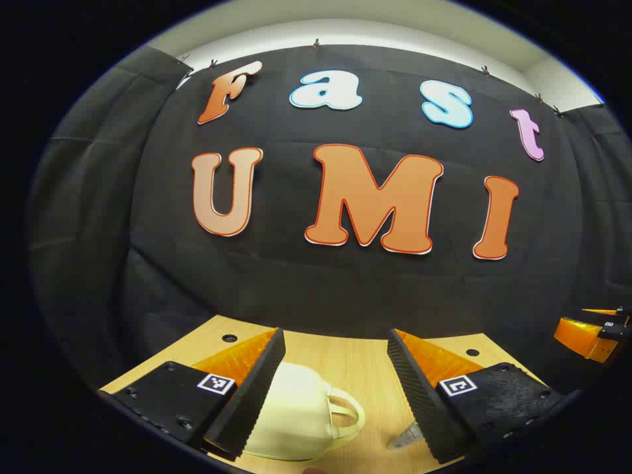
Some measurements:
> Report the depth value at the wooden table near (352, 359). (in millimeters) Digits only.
634
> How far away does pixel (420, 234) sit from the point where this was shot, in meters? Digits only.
0.585
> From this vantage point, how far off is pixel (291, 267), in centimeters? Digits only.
69.4
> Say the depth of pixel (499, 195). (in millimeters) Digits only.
469
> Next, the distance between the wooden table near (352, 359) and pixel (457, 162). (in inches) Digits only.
32.8
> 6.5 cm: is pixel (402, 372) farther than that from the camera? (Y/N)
Y
